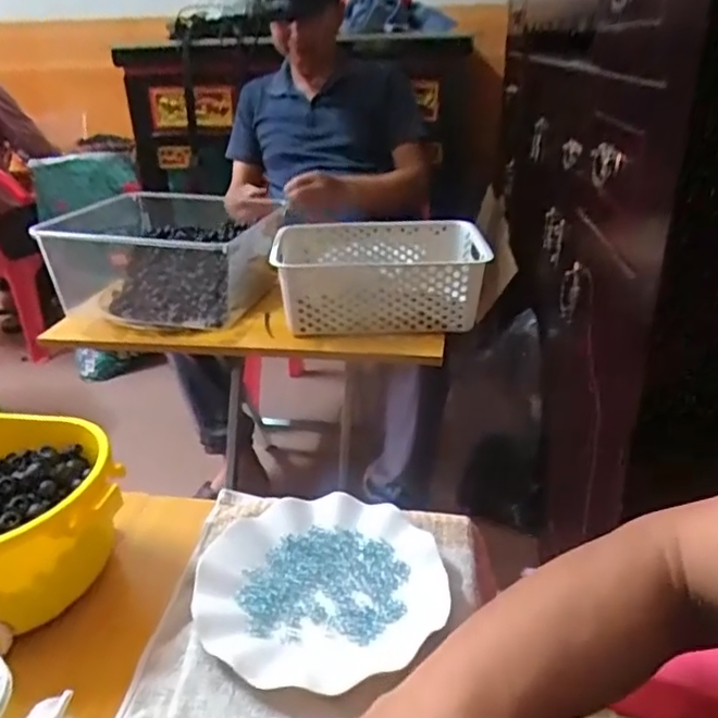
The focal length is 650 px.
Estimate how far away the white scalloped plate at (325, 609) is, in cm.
49.7
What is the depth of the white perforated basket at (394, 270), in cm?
99.9
